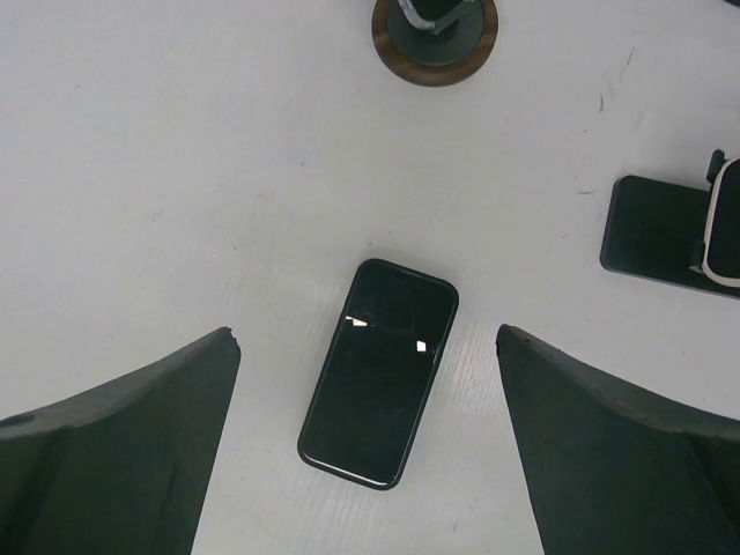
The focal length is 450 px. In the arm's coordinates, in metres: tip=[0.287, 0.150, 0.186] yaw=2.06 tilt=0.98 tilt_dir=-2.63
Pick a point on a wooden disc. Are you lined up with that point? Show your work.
Wooden disc: at (428, 75)
Spot straight below the gripper: (375, 331)
Offset right in the picture: about 0.039 m
Offset up in the picture: about 0.186 m
Picture right, in the arm's axes = (cos(yaw), sin(yaw)) = (cos(2.06), sin(2.06)) = (-0.470, 0.883)
Picture up, in the arm's axes = (-sin(yaw), cos(yaw)) = (-0.883, -0.470)
Move = offset right * picture right + offset up * picture up = 0.039 * (-0.470, 0.883) + 0.186 * (-0.883, -0.470) = (-0.183, -0.053) m
Target = tip + move = (0.287, 0.150) + (-0.183, -0.053) = (0.104, 0.097) m
Distance to move = sqrt((-0.183)^2 + (-0.053)^2) = 0.191 m
Lined up (within 0.02 m)? 0.191 >= 0.02, so no
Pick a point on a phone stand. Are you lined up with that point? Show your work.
Phone stand: at (672, 234)
Spot straight below the gripper: (375, 331)
Offset right in the picture: about 0.211 m
Offset up in the picture: about 0.068 m
Picture right, in the arm's axes = (cos(yaw), sin(yaw)) = (cos(2.06), sin(2.06)) = (-0.470, 0.883)
Picture up, in the arm's axes = (-sin(yaw), cos(yaw)) = (-0.883, -0.470)
Move = offset right * picture right + offset up * picture up = 0.211 * (-0.470, 0.883) + 0.068 * (-0.883, -0.470) = (-0.159, 0.154) m
Target = tip + move = (0.287, 0.150) + (-0.159, 0.154) = (0.128, 0.304) m
Distance to move = sqrt((-0.159)^2 + 0.154^2) = 0.221 m
Lined up (within 0.02 m)? 0.221 >= 0.02, so no
